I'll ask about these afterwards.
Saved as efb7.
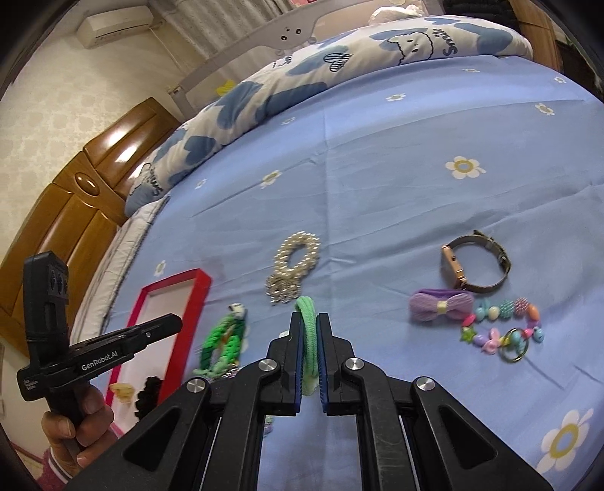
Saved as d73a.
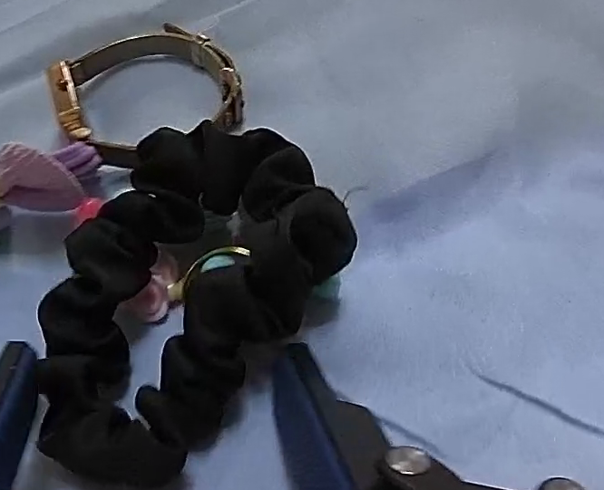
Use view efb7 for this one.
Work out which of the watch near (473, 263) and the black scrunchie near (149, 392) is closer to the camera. watch
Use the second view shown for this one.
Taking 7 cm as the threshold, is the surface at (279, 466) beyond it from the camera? yes
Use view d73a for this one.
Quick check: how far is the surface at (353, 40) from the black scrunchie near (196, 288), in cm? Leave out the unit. 11.0
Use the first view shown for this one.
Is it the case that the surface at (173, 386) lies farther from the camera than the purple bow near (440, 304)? yes
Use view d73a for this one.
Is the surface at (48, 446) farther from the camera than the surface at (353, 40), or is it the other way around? surface at (353, 40)
